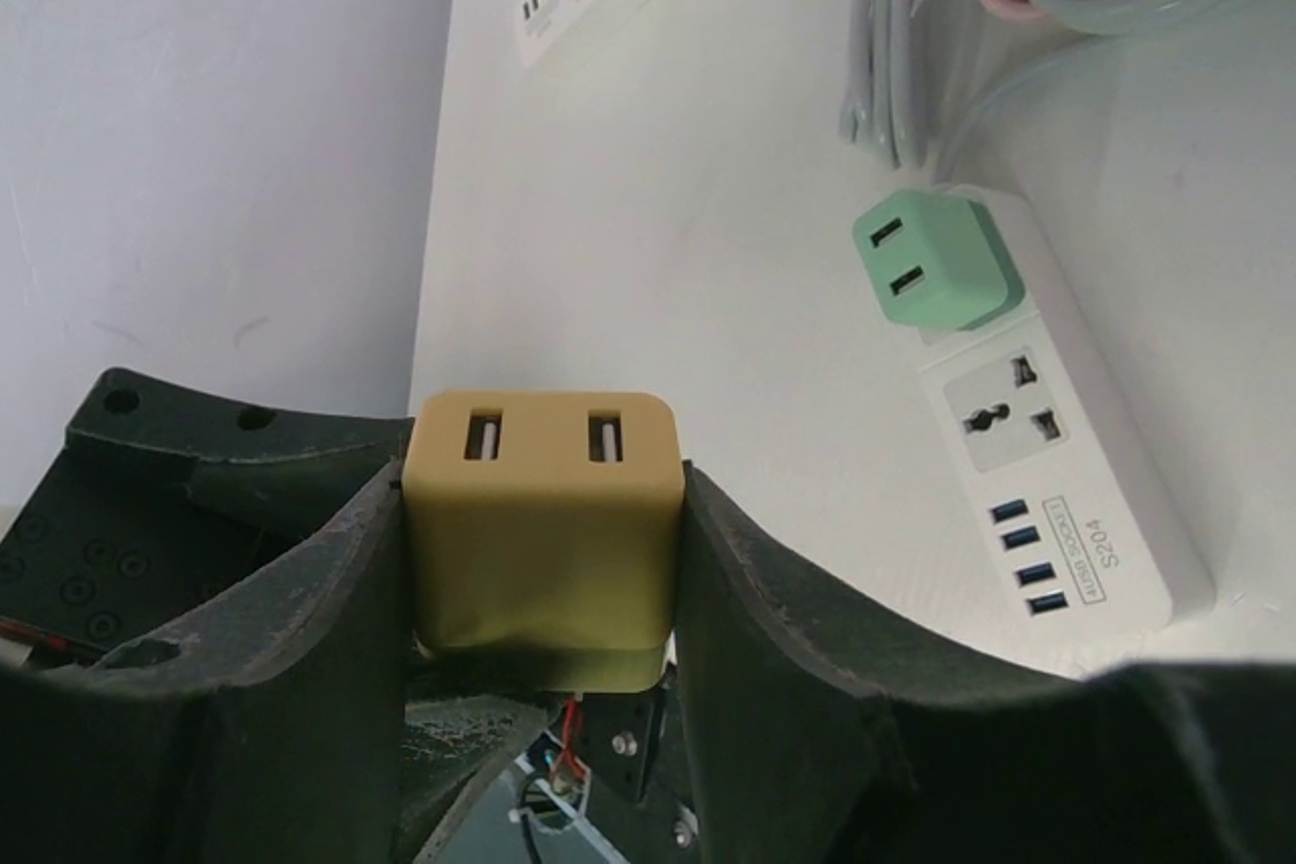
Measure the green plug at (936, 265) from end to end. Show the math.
Physical size ≈ 5.0 cm
Edge pixels: (901, 192), (968, 328)
Apparent size = √((968 - 901)² + (328 - 192)²) = 152 px
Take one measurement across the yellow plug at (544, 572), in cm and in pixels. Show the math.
Physical size ≈ 4.7 cm
Edge pixels: (544, 393), (544, 687)
Apparent size = 687 - 393 = 294 px
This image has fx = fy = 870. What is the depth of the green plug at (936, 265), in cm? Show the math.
Distance = focal length × physical size / apparent size = 870 × 5.0 / 152 = 28.6 cm
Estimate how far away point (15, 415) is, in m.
0.620
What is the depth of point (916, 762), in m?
0.050
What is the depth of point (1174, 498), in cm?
27.6
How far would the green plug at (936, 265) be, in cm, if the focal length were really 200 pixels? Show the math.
Distance = focal length × physical size / apparent size = 200 × 5.0 / 152 = 6.6 cm
